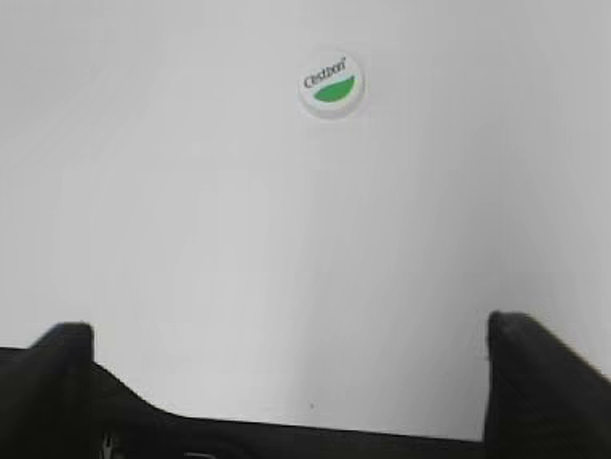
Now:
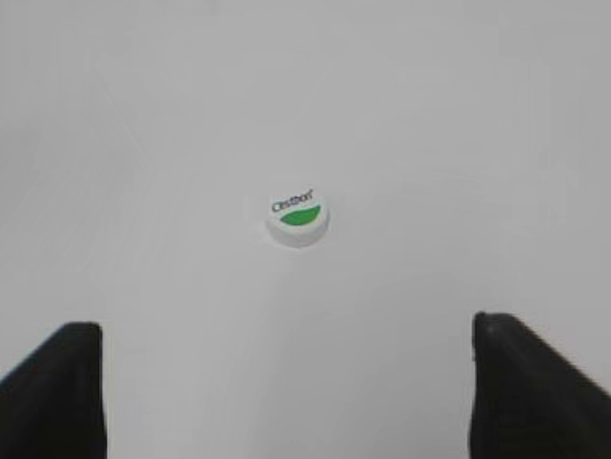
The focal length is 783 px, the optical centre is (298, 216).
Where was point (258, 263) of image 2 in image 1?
[294, 141]
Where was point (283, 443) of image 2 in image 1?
[331, 323]
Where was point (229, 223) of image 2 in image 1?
[261, 97]
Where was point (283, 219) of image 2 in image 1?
[317, 96]
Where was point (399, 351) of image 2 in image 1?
[438, 224]
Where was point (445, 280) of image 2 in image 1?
[486, 144]
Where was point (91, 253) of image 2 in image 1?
[128, 143]
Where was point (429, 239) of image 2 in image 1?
[469, 98]
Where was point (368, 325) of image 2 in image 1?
[408, 200]
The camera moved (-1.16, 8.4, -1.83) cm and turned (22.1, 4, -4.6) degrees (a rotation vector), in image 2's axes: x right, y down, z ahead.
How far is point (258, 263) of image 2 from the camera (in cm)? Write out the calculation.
Same point in image 1: (294, 141)
Lens distortion: small
With the camera's turn undone = (294, 141) rotated by (-22.1, -4, 4.6) degrees = (231, 447)
Disparity in y = 447 − 263 = 184 px
Pixels from centre = 447 − 216 = 231 px
Depth = (focal length × move down − pixels from centre × move ahead) / disparity = (783 × 8.4 − 231 × (-1.83)) / 184 = (6577.2 − (-422.73)) / 184 = 6999.93 / 184 = 38.0 cm
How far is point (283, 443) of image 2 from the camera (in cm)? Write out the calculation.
Same point in image 1: (331, 323)
Lens distortion: small
With the camera's turn undone = (331, 323) rotated by (-22.1, -4, 4.6) degrees = (253, 666)
Disparity in y = 666 − 443 = 223 px
Pixels from centre = 666 − 216 = 450 px
Depth = (focal length × move down − pixels from centre × move ahead) / disparity = (783 × 8.4 − 450 × (-1.83)) / 223 = (6577.2 − (-823.5)) / 223 = 7400.7 / 223 = 33.2 cm
